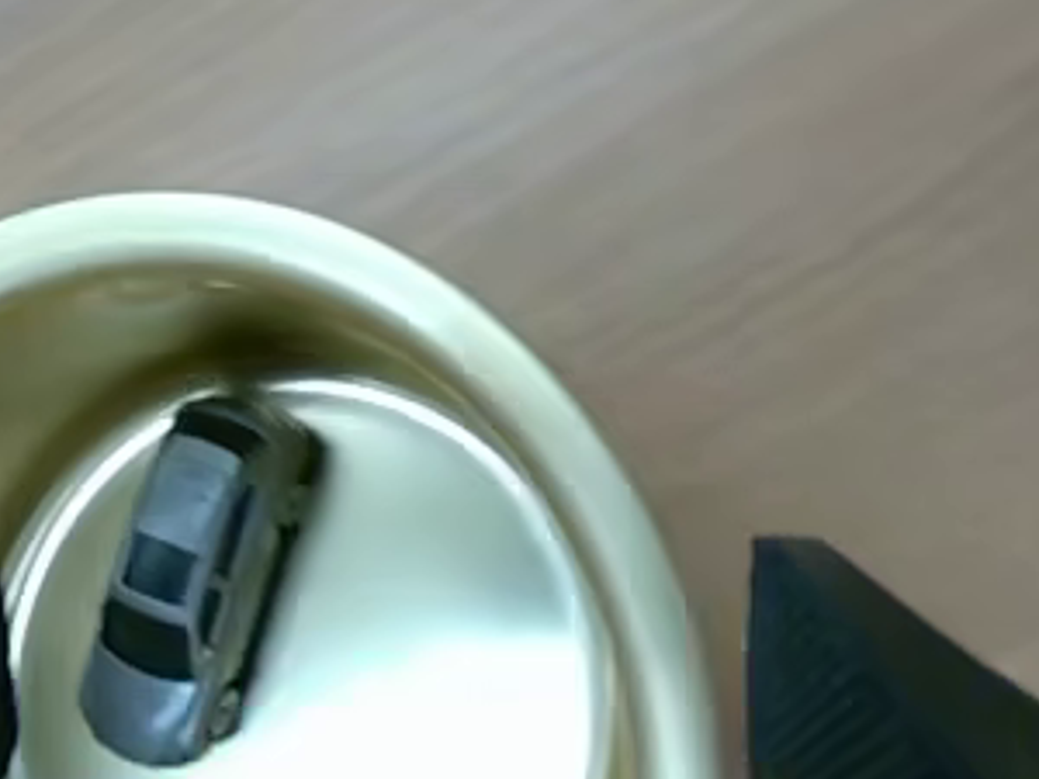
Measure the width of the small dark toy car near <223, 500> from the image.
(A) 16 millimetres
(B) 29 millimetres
B
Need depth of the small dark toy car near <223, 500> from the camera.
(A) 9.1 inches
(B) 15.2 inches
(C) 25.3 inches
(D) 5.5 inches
A
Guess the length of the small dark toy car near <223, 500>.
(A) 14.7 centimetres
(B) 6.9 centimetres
B
